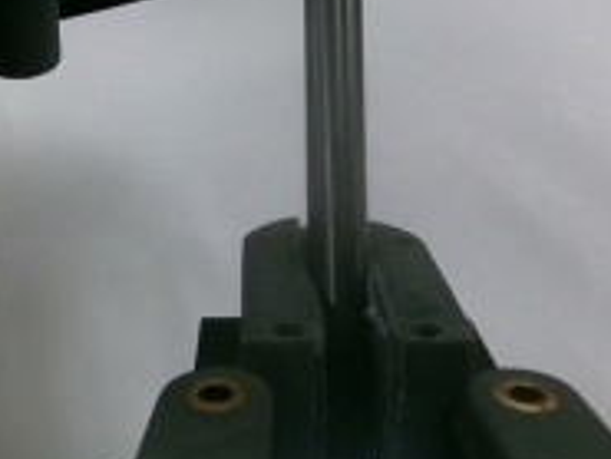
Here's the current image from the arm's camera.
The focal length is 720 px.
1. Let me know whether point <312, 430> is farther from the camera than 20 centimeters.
no
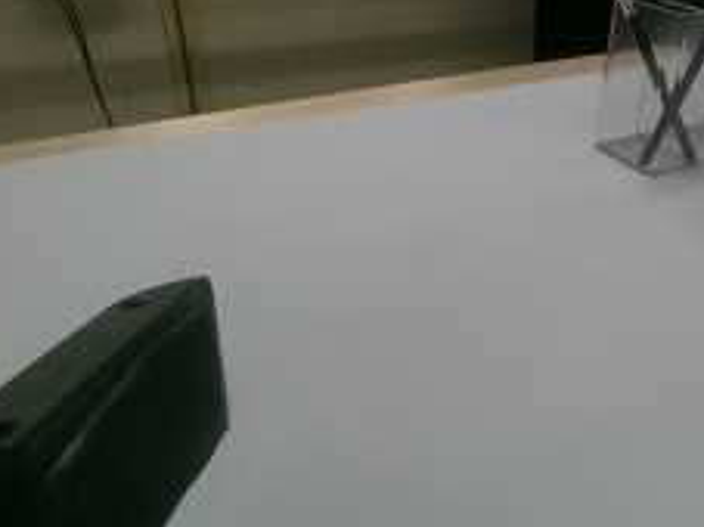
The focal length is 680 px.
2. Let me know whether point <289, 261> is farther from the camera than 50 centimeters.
no
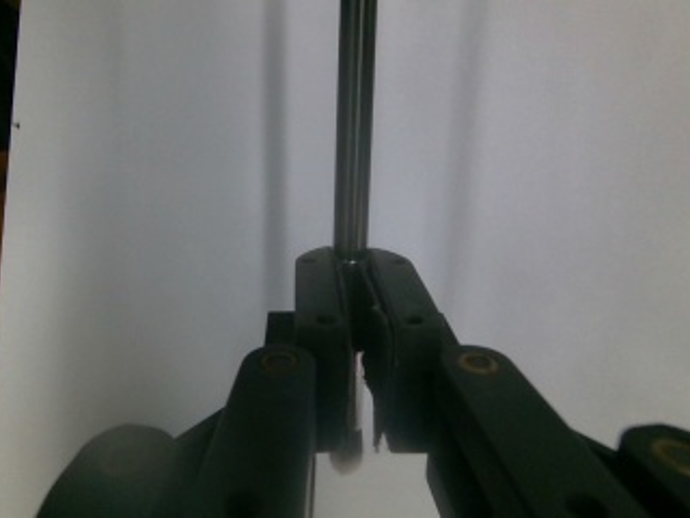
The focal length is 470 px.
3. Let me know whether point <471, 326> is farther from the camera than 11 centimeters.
yes
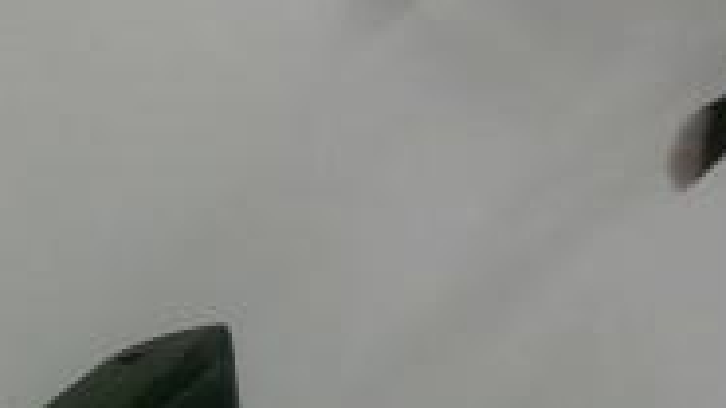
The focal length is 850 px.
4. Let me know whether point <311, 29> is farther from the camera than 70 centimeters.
no
